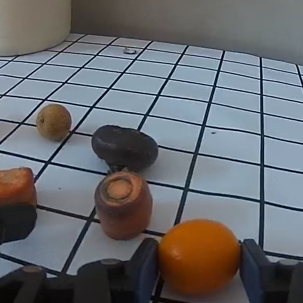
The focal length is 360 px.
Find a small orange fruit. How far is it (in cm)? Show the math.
Location: (199, 256)
Endpoints: (199, 218), (199, 296)
Span in pixels = 296 - 218 = 78 px
Physical span ~ 3.1 cm
Depth = focal length * physical span / span in pixels = 360 * 3.1 / 78 = 14.3 cm
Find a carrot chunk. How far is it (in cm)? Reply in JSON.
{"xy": [6, 185], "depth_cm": 17.3}
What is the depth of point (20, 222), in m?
0.160
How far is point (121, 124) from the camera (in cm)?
27.9
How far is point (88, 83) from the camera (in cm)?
33.4
